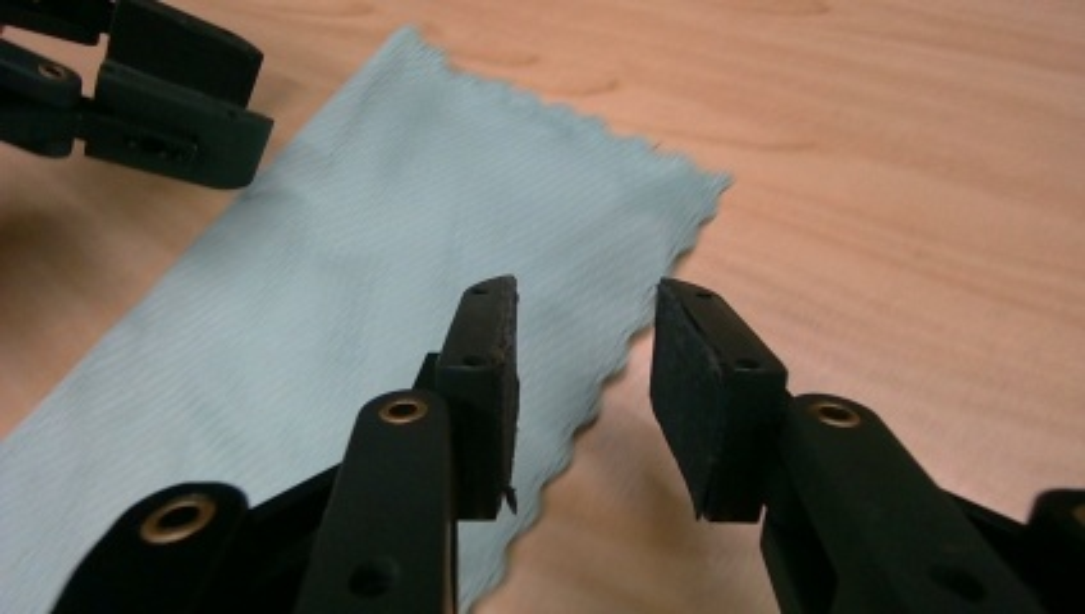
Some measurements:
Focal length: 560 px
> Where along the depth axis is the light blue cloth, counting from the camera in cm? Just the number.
16.0
